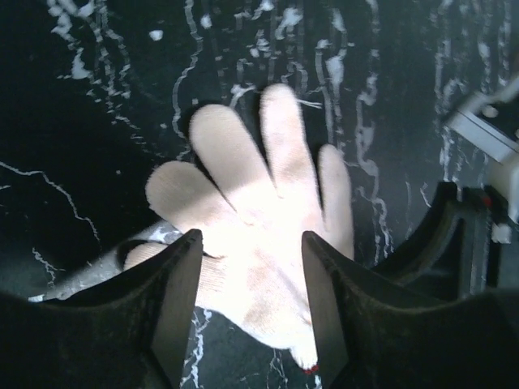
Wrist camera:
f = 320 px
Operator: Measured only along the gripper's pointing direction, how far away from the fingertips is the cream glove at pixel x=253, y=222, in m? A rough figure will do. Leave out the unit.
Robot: 0.03
